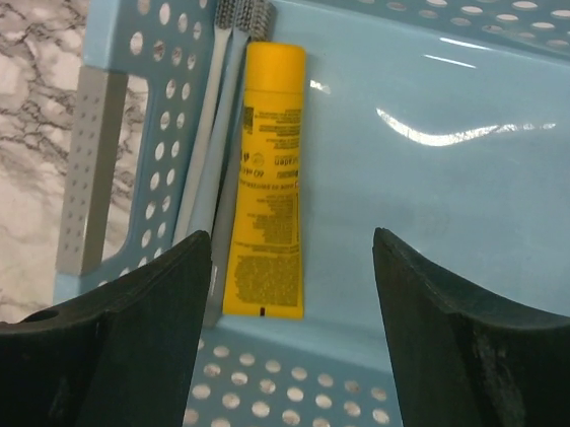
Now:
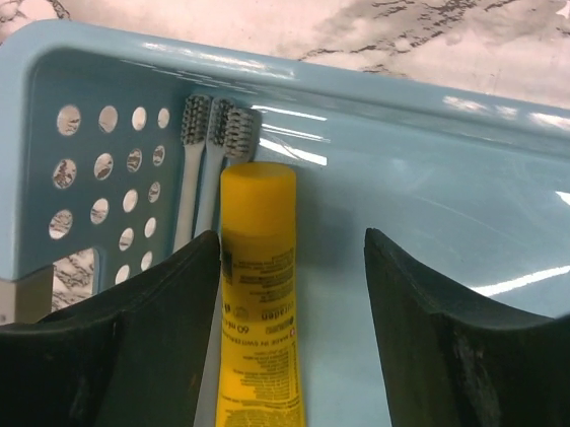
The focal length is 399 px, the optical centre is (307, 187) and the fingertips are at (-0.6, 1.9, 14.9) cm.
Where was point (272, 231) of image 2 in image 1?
[286, 89]
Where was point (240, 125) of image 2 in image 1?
[264, 10]
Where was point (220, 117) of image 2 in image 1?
[247, 4]
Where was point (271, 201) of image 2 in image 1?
[287, 62]
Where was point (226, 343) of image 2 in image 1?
[242, 189]
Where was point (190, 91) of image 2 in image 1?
out of view
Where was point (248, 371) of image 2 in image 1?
[260, 214]
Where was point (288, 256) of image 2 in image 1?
[297, 114]
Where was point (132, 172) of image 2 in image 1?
[180, 32]
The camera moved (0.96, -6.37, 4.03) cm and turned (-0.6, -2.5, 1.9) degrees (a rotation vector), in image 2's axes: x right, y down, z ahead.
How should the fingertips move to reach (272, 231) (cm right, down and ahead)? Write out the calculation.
Match in image 1: (286, 89)
Lens distortion: small
Corrected for the turn = (286, 89) rotated by (0.6, 2.5, -1.9) degrees = (300, 85)
Disparity in y = 85 - 231 = -146 px
Pixels from centre = 85 - 187 = -102 px
Depth = (focal length · move down - pixels from centre · move ahead) / disparity = (399 · (-6.37) - (-102) · 4.03) / (-146) = (-2541.63 - (-411.06)) / (-146) = -2130.57 / (-146) = 14.6 cm
Right of the camera = (x - centre x) · depth / focal length = (272 - 307) · 14.6 / 399 = -1.3 cm
Down from the camera = (y - centre y) · depth / focal length = (231 - 187) · 14.6 / 399 = 1.6 cm
From the fingertips = (right, down, depth) - fingertips = (-1.3, 1.6, 14.6) - (-0.6, 1.9, 14.9) = (-0.7, -0.3, -0.3) cm
Between the fingers? yes
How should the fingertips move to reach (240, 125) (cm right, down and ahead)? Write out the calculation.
Match in image 1: (264, 10)
Lens distortion: small
Corrected for the turn = (264, 10) rotated by (0.6, 2.5, -1.9) degrees = (275, 7)
Disparity in y = 7 - 125 = -118 px
Pixels from centre = 7 - 187 = -180 px
Depth = (focal length · move down - pixels from centre · move ahead) / disparity = (399 · (-6.37) - (-180) · 4.03) / (-118) = (-2541.63 - (-725.4)) / (-118) = -1816.23 / (-118) = 15.4 cm
Right of the camera = (x - centre x) · depth / focal length = (240 - 307) · 15.4 / 399 = -2.6 cm
Down from the camera = (y - centre y) · depth / focal length = (125 - 187) · 15.4 / 399 = -2.4 cm
From the fingertips = (right, down, depth) - fingertips = (-2.6, -2.4, 15.4) - (-0.6, 1.9, 14.9) = (-2.0, -4.3, 0.5) cm
Between the fingers? no
